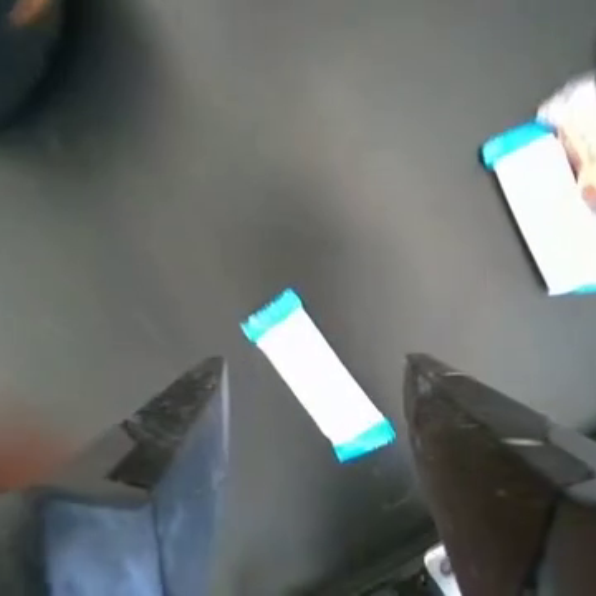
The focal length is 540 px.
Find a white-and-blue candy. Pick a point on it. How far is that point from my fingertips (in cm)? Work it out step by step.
Where the fingertips would meet: pixel (315, 387), depth ≈ 10.9 cm
White-and-blue candy: pixel (313, 398), depth ≈ 28.6 cm
Ahead = object depth − fingertip depth = 28.6 − 10.9 = 17.7 cm
Right of the fingertips ≈ 1.6 cm
Down from the fingertips ≈ 3.6 cm
Total distance = √(ahead² + right² + down²) = √(17.7² + 1.6² + 3.6²) = 18.1 cm
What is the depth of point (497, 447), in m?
0.070
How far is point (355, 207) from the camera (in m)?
0.273
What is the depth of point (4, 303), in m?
0.296
